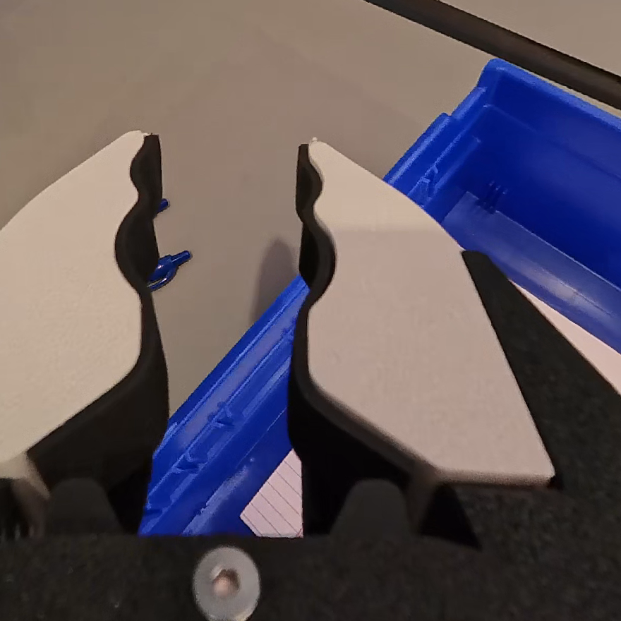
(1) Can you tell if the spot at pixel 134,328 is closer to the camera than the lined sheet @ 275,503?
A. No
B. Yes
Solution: B
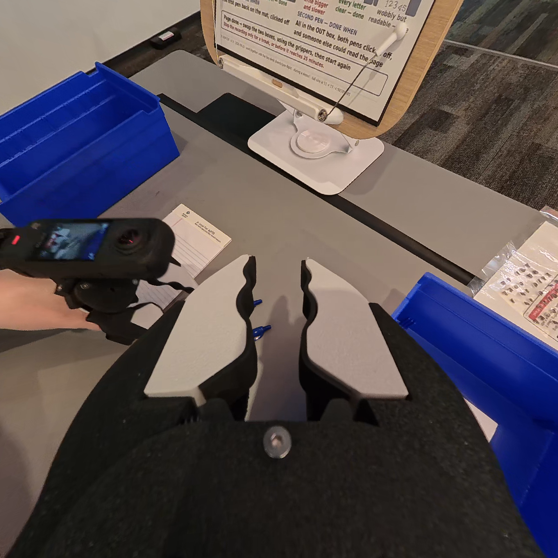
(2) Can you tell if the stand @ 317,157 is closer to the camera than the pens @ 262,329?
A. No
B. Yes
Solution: A
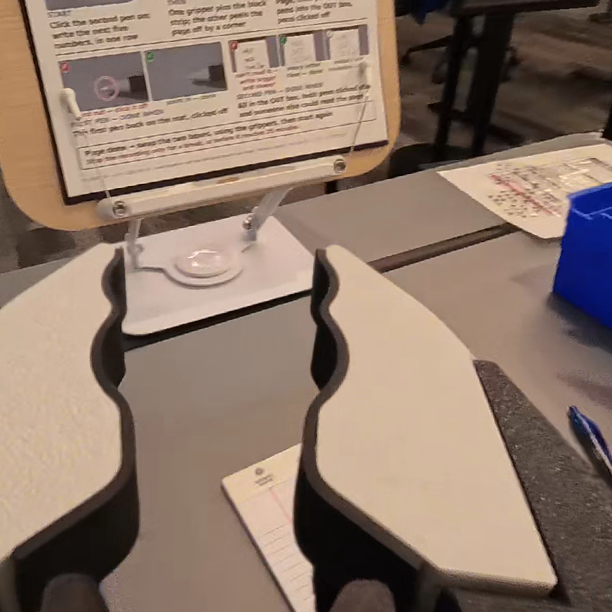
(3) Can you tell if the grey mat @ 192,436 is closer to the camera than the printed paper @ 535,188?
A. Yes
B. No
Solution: A
